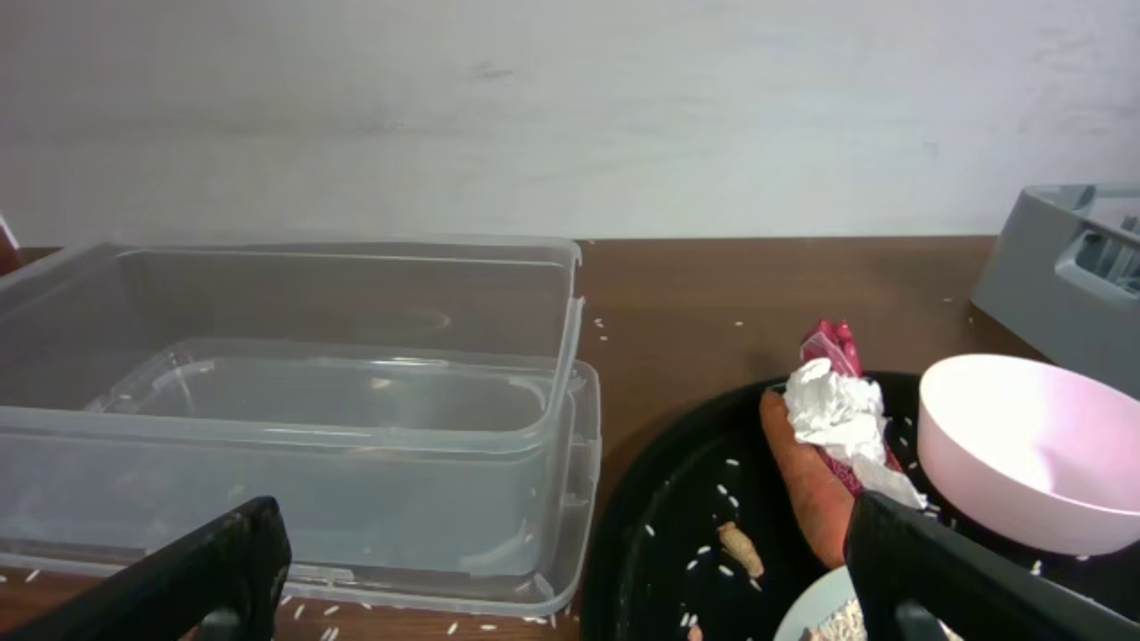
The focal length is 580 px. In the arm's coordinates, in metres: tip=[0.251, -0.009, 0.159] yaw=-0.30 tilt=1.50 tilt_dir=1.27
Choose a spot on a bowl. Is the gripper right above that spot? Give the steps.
Bowl: at (1026, 428)
Where the gripper would land: below the picture
Error right in the picture ≈ 0.269 m
Error up in the picture ≈ 0.194 m
Picture right, in the arm's axes = (cos(yaw), sin(yaw)) = (cos(-0.30), sin(-0.30)) = (0.955, -0.296)
Picture up, in the arm's axes = (-sin(yaw), cos(yaw)) = (0.296, 0.955)
Move = error right × picture right + error up × picture up = 0.269 × (0.955, -0.296) + 0.194 × (0.296, 0.955) = (0.314, 0.106) m
Goal = tip + move = (0.251, -0.009) + (0.314, 0.106) = (0.565, 0.097) m
Distance to move = √(0.314² + 0.106²) = 0.331 m
Lined up (within 0.02 m)? 0.331 ≥ 0.02, so no
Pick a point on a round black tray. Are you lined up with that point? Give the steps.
Round black tray: at (643, 590)
Where the gripper would land: below the picture
Error right in the picture ≈ 0.035 m
Error up in the picture ≈ 0.101 m
Picture right, in the arm's axes = (cos(yaw), sin(yaw)) = (cos(-0.30), sin(-0.30)) = (0.955, -0.296)
Picture up, in the arm's axes = (-sin(yaw), cos(yaw)) = (0.296, 0.955)
Move = error right × picture right + error up × picture up = 0.035 × (0.955, -0.296) + 0.101 × (0.296, 0.955) = (0.063, 0.086) m
Goal = tip + move = (0.251, -0.009) + (0.063, 0.086) = (0.314, 0.077) m
Distance to move = √(0.063² + 0.086²) = 0.107 m
Lined up (within 0.02 m)? 0.107 ≥ 0.02, so no
